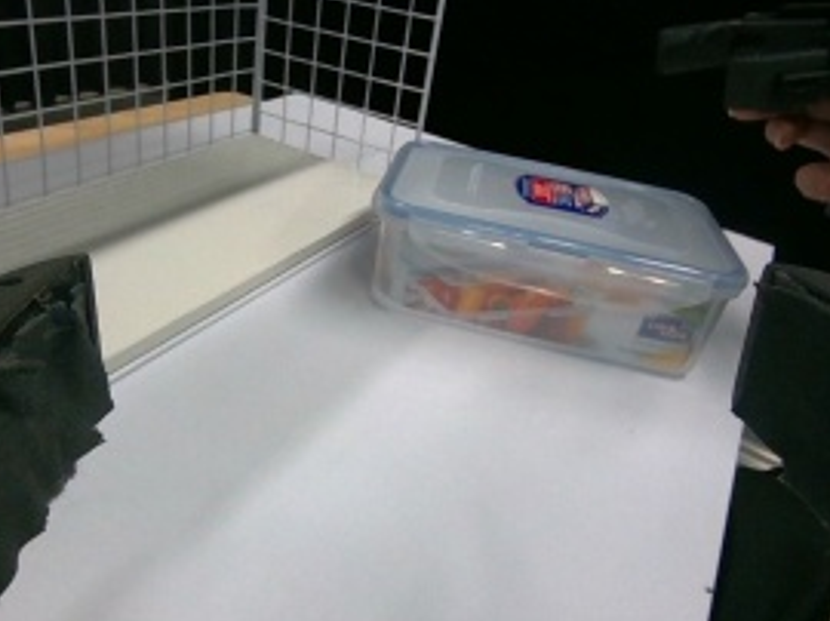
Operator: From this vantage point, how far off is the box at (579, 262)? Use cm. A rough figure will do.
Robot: 33 centimeters
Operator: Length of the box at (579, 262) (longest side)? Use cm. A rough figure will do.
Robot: 18 centimeters
